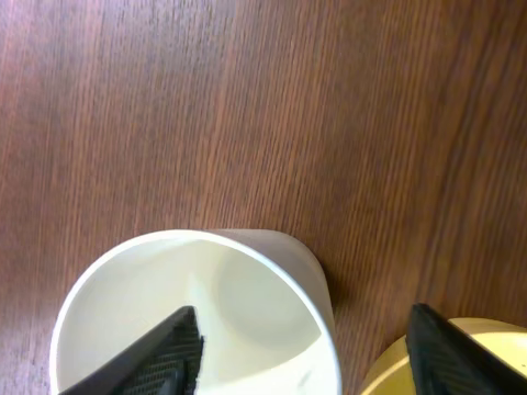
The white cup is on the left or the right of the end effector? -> left
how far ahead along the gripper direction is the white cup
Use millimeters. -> approx. 69 mm
